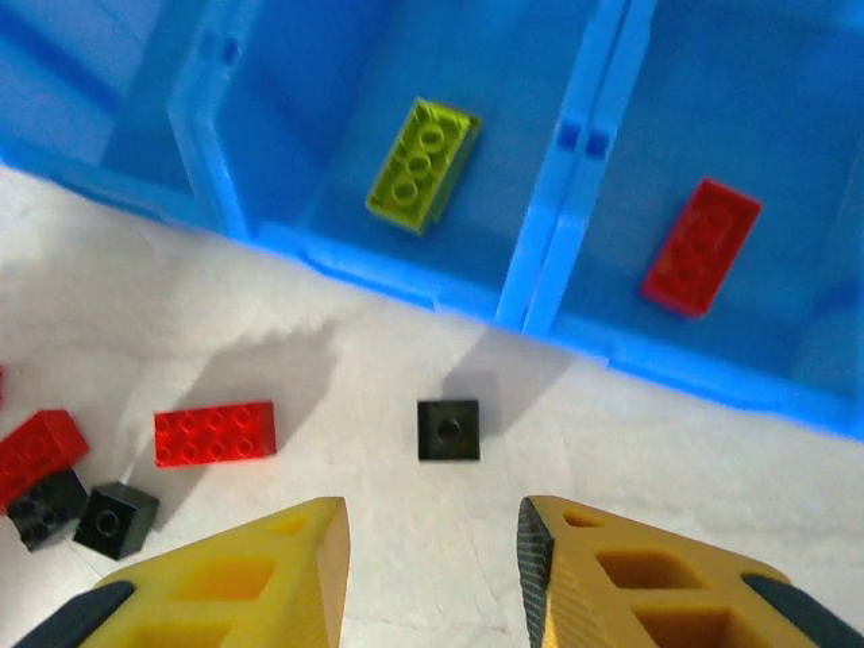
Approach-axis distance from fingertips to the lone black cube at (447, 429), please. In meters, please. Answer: 0.153
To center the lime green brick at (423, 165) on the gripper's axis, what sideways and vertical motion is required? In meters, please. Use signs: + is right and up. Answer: -0.004, 0.024
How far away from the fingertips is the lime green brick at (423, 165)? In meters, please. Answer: 0.225
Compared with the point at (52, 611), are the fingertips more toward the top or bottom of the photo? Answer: top
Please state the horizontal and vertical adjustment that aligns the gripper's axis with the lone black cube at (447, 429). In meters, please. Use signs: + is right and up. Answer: 0.009, -0.096
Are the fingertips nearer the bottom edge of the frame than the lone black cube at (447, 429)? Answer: yes
